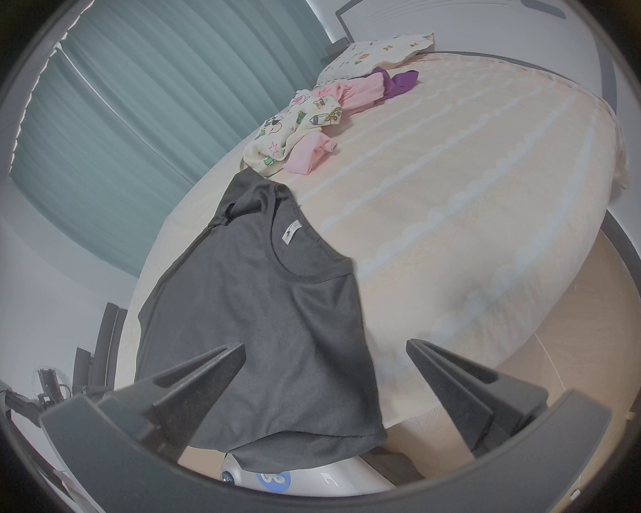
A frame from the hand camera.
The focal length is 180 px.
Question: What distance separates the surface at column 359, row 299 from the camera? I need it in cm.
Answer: Looks like 14.3 centimeters.

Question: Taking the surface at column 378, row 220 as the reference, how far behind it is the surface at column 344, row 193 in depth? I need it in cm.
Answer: It's 4.7 centimeters farther away.

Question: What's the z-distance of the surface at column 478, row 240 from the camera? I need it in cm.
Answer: Maybe 11.3 centimeters.

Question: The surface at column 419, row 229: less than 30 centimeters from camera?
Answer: yes

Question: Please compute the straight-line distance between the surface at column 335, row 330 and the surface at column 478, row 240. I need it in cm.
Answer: It comes to 13.8 centimeters.

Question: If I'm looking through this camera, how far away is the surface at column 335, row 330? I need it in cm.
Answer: Its depth is about 13.5 centimeters.

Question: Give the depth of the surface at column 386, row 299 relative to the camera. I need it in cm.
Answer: Around 13.2 centimeters.

